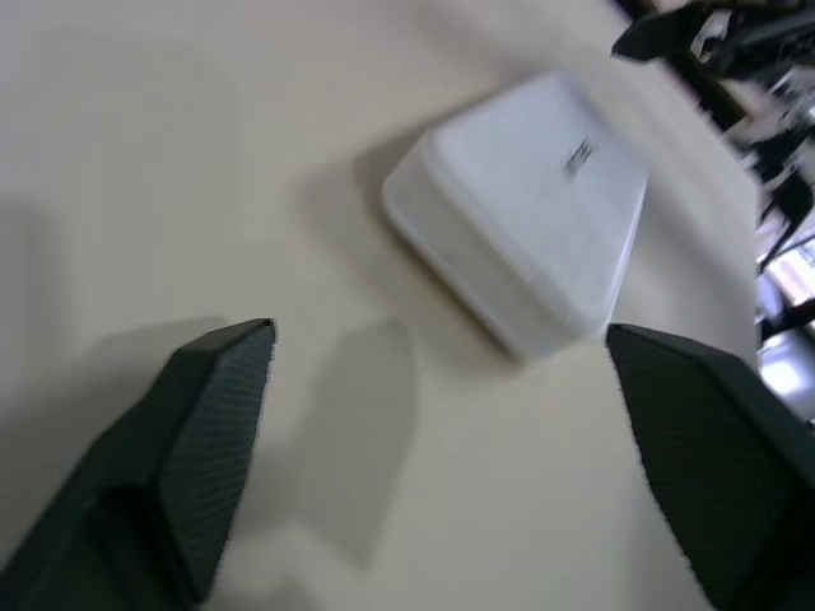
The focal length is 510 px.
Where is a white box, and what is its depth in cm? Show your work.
Pixel: (516, 196)
Opposite edges: (450, 119), (616, 297)
Size in the image = √((616 − 450)² + (297 − 119)²) = 243 px
True size ≈ 7.5 cm
Depth = focal length × true size / size in the image = 510 × 7.5 / 243 = 15.7 cm
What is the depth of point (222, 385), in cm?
7.2
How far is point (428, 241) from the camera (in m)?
0.150
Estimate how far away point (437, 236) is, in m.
0.148
